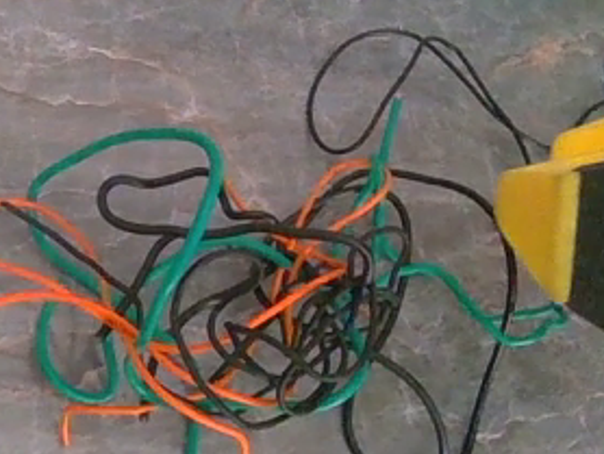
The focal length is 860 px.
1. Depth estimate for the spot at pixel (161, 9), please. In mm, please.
about 298mm
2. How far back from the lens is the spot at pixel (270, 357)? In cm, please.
about 26.6cm
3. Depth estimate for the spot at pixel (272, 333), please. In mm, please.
about 263mm
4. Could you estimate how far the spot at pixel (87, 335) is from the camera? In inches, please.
about 9.7in
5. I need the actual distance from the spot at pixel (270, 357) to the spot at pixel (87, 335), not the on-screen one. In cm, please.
about 5.7cm
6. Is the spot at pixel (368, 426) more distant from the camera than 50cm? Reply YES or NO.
NO
